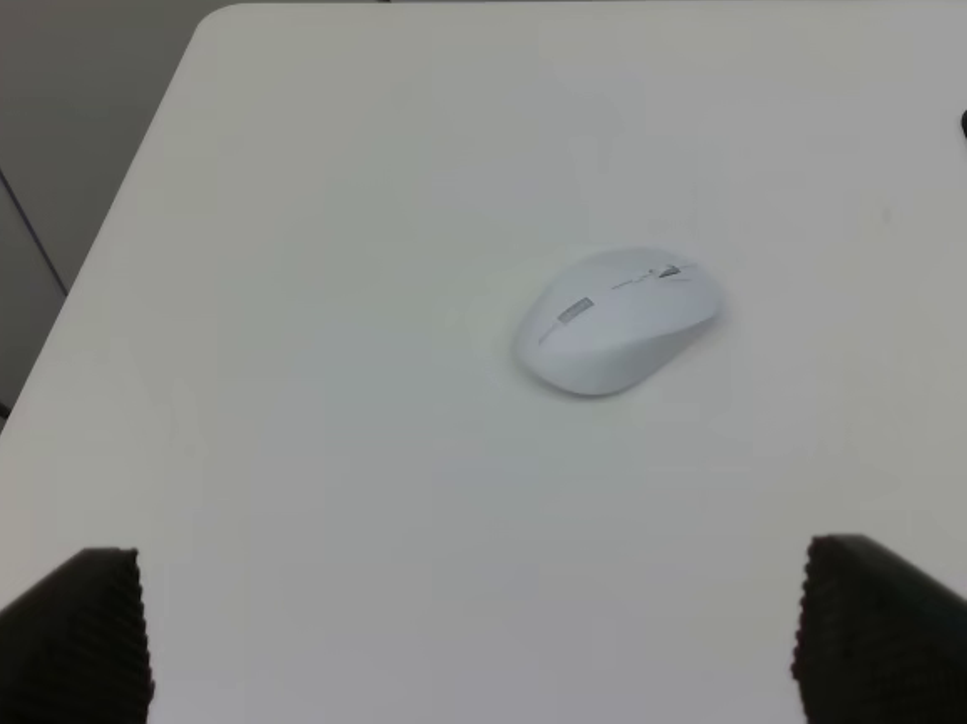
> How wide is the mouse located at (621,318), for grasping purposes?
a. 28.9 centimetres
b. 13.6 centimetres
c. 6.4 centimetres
c
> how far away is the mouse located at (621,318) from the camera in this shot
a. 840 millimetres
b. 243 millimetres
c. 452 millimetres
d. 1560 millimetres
c
